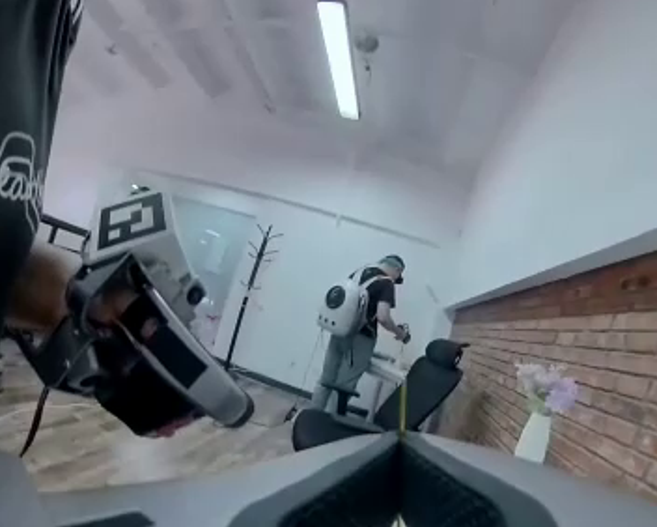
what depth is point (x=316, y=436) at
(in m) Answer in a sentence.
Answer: The depth at point (x=316, y=436) is 1.18 metres.
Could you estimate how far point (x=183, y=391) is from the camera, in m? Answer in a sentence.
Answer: Point (x=183, y=391) has a depth from the camera of 0.16 metres.
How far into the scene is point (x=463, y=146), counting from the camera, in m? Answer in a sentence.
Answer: The estimated depth of point (x=463, y=146) from the camera is 2.82 metres.
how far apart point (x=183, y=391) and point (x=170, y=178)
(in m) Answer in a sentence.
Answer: The Euclidean distance from point (x=183, y=391) to point (x=170, y=178) measures 4.59 metres.
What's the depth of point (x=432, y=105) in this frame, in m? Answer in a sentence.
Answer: Point (x=432, y=105) appears at a camera distance of 2.53 metres.
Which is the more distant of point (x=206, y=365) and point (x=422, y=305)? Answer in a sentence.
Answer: Depth comparison of point (x=206, y=365) and point (x=422, y=305): the farther is point (x=422, y=305).
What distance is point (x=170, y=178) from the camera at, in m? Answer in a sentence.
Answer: The camera sees point (x=170, y=178) at a depth of 3.98 metres.
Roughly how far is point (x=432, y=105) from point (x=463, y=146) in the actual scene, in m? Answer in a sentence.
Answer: The estimated distance from point (x=463, y=146) to point (x=432, y=105) is 0.62 metres.
